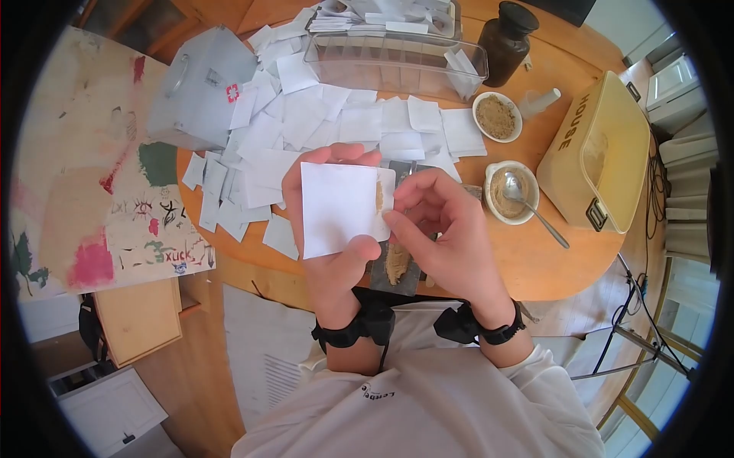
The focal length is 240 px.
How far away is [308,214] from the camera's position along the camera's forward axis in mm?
151

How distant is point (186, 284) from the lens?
1201mm

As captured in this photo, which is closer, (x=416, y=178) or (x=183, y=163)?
(x=416, y=178)

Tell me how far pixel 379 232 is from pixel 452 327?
0.141 metres

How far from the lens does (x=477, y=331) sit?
0.739 feet

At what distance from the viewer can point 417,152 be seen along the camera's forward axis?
33.5 centimetres

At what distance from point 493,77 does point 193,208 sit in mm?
671

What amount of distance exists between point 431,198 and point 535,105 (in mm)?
273

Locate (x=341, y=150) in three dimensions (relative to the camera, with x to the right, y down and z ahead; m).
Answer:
(-0.018, -0.053, 0.170)

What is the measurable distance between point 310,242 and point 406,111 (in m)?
0.291

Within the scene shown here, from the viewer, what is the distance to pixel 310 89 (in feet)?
1.162

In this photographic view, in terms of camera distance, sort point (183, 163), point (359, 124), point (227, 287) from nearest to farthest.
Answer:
point (359, 124) < point (183, 163) < point (227, 287)

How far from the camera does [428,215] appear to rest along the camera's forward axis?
221mm

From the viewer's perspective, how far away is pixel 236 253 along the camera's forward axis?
0.410 metres

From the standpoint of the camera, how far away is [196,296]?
46.24 inches

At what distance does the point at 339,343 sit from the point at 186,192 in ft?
1.564

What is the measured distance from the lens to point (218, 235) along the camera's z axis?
0.419 meters

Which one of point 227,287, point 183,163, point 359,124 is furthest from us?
point 227,287

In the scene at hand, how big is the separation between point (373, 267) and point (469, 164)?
0.760 ft

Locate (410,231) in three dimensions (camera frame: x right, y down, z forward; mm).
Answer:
(36, 8, 189)

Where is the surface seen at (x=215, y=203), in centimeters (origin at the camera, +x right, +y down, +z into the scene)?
(-30.9, -3.6, 41.0)
